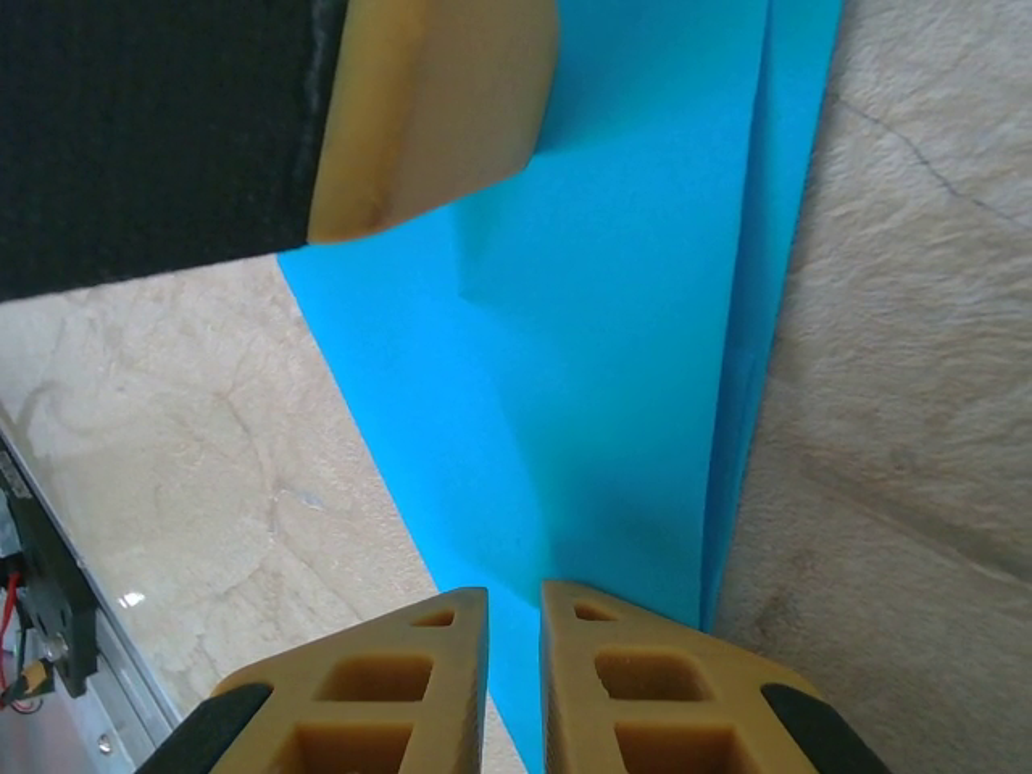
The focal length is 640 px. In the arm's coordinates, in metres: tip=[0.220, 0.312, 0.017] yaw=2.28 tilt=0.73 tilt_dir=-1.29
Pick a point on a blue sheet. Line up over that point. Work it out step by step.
Blue sheet: pixel (545, 347)
Spot straight below the gripper: (542, 595)
Gap right in the image ≈ 0.003 m
Gap up in the image ≈ 0.039 m
Image right, in the arm's axes = (cos(yaw), sin(yaw)) = (cos(2.28), sin(2.28)) = (-0.651, 0.759)
Image up, in the arm's axes = (-sin(yaw), cos(yaw)) = (-0.759, -0.651)
Move = gap right × image right + gap up × image up = 0.003 × (-0.651, 0.759) + 0.039 × (-0.759, -0.651) = (-0.032, -0.023) m
New position = tip + move = (0.220, 0.312) + (-0.032, -0.023) = (0.188, 0.289) m
Length of the move = √((-0.032)² + (-0.023)²) = 0.039 m
Lined up before moving (within 0.02 m)? 0.039 ≥ 0.02, so no
